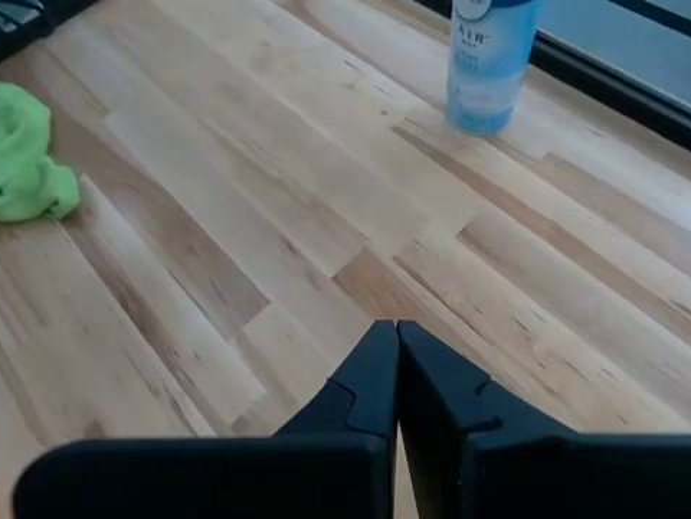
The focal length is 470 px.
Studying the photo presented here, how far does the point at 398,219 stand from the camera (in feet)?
1.230

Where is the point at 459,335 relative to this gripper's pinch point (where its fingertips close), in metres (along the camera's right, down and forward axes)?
(0.068, 0.034, 0.219)

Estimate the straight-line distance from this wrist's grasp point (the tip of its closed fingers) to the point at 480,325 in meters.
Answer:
0.236

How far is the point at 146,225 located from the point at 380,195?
0.203m

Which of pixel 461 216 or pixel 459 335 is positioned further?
pixel 461 216

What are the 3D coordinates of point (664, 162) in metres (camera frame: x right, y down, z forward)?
(0.255, -0.078, 0.365)

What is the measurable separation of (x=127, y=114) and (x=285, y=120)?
166mm

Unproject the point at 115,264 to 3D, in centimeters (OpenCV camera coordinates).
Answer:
(-19.1, 0.4, 39.2)

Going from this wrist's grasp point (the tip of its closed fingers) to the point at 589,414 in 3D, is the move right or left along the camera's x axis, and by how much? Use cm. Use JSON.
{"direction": "right", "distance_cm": 14.3}

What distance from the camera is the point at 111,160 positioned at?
17.49 inches

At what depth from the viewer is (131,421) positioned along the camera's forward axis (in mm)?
331

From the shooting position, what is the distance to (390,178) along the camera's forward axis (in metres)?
0.393

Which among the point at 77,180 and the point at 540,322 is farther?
the point at 77,180

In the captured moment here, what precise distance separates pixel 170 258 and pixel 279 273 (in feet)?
0.314

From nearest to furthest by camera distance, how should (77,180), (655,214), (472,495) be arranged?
(472,495)
(655,214)
(77,180)

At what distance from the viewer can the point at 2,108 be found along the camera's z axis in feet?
1.424

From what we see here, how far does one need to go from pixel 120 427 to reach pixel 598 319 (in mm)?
343

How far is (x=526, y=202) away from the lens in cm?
36.6

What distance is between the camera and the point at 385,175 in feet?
1.299

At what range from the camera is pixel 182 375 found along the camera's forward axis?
0.341 m

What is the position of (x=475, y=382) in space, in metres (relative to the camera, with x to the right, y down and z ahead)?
(0.021, 0.019, 0.073)

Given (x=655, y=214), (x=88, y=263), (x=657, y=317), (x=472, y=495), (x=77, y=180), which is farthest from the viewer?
(x=77, y=180)

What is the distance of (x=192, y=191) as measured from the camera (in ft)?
1.362

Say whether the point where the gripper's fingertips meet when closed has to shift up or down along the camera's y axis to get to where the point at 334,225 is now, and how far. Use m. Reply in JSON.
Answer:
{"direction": "up", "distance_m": 0.046}

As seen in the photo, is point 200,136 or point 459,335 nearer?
point 459,335

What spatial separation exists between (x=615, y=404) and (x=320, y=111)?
0.335 m

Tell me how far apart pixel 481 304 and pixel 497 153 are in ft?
0.449
